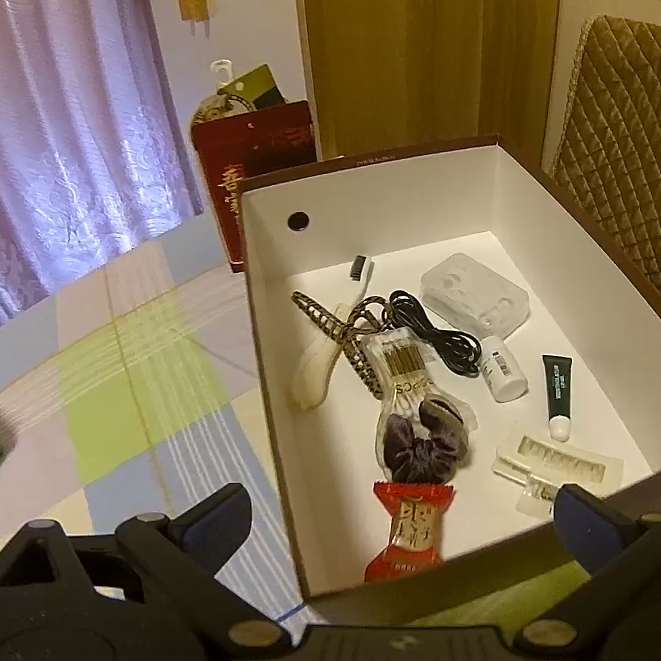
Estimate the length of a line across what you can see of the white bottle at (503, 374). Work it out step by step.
Physical span ≈ 5.2 cm
Opposite edges: (484, 337), (515, 398)
Span in the image = √((515 − 484)² + (398 − 337)²) = 68 px
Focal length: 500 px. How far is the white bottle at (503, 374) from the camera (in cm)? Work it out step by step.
Distance = focal length × physical span ÷ span in the image = 500 × 5.2 ÷ 68 = 38.2 cm
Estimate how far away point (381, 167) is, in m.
0.416
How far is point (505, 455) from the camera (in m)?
0.322
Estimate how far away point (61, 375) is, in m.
0.409
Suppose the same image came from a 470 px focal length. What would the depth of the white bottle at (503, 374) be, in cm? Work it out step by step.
Distance = focal length × physical span ÷ span in the image = 470 × 5.2 ÷ 68 = 35.9 cm
